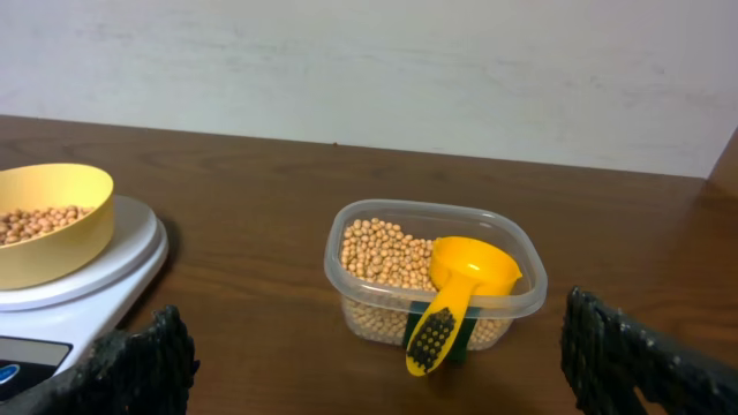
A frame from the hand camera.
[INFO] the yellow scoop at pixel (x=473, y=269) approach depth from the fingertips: 16.6 cm.
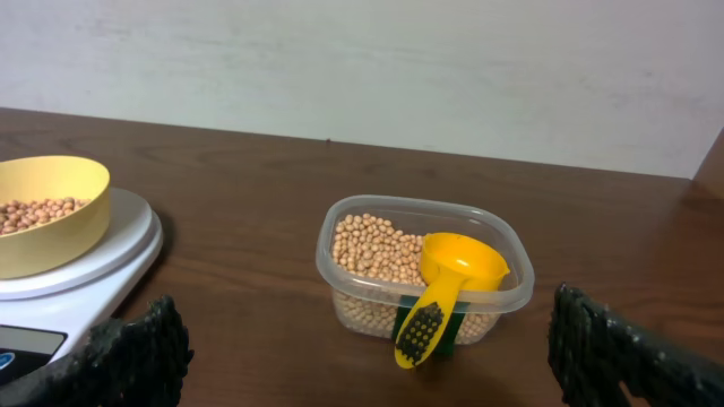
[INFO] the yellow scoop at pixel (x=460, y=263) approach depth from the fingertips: 16.7 cm.
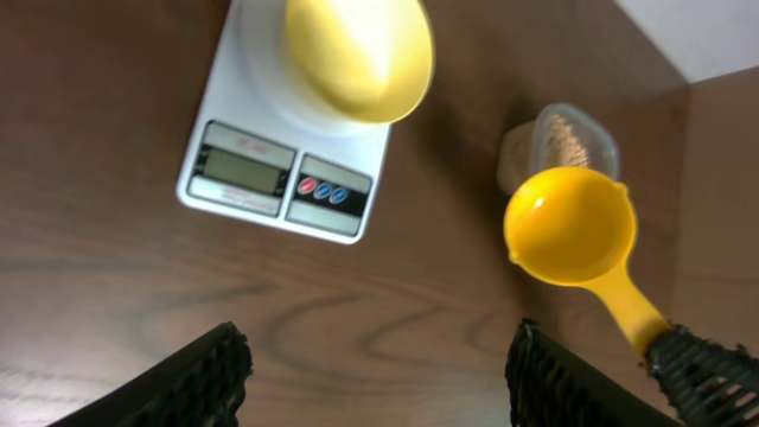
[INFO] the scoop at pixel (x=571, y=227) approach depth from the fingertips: 12.6 cm.
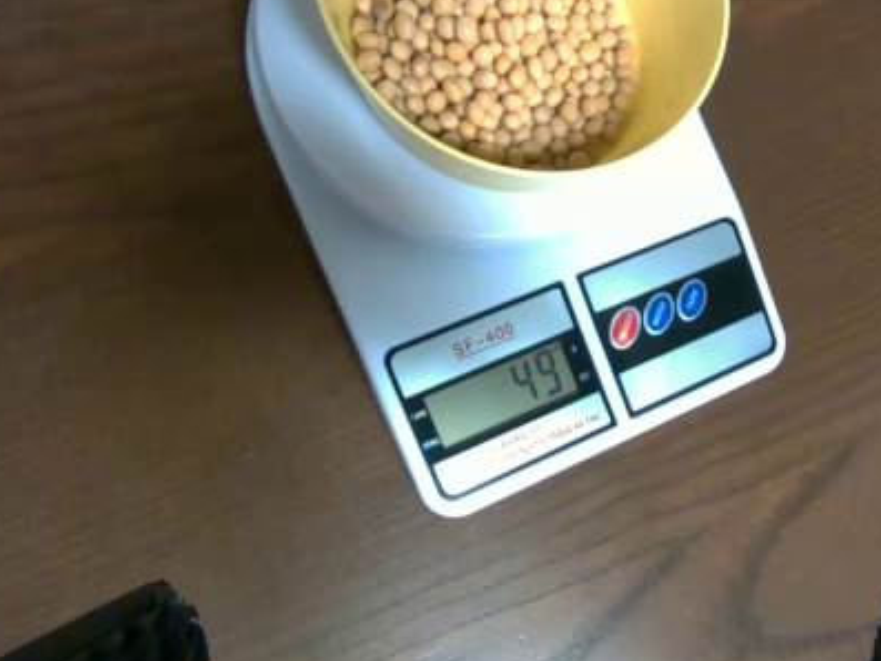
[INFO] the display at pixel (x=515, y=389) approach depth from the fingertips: 15.3 cm.
